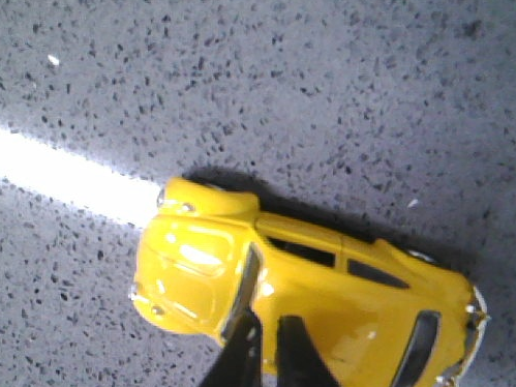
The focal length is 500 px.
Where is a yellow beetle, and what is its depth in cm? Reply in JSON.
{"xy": [395, 322], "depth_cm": 13.6}
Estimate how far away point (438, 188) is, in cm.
16.2
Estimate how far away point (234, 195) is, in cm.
15.2
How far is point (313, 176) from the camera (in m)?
0.165
